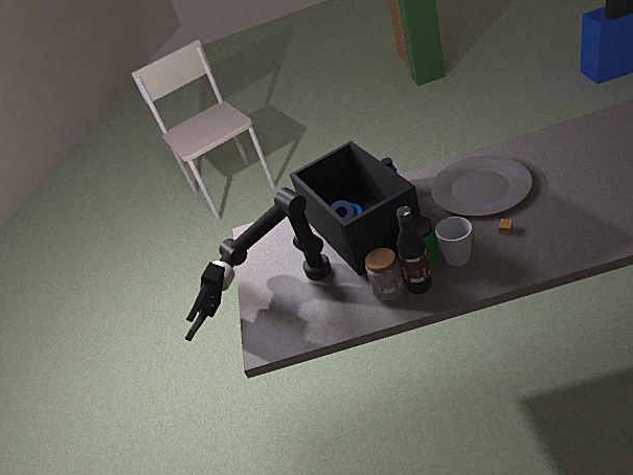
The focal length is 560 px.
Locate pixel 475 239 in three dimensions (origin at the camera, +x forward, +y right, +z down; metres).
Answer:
(1.397, 0.390, 0.004)

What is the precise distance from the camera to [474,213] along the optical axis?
4.728 feet

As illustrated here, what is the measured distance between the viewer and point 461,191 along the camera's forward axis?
153.3 centimetres

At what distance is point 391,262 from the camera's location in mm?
1257

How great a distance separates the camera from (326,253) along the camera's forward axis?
58.96 inches

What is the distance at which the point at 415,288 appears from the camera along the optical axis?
1.302 m

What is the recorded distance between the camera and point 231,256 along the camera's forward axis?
1412 millimetres

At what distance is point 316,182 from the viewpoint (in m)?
1.561

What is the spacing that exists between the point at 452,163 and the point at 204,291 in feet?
2.638

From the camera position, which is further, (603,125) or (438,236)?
(603,125)

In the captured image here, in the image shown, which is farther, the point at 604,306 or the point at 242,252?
the point at 604,306

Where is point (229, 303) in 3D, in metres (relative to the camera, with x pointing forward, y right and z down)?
(2.678, -0.420, 0.321)

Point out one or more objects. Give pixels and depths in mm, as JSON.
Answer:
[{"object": "bottle", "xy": [412, 254], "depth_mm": 1230}, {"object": "jar", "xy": [384, 274], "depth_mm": 1260}, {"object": "plate", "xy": [481, 185], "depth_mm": 1531}, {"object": "cup", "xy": [458, 247], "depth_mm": 1295}]

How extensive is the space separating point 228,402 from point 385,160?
4.150 feet

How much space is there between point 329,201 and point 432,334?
0.908 m

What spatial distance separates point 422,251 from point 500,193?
38.6cm

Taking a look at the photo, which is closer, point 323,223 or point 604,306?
point 323,223

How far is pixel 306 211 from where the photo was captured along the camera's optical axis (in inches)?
61.84
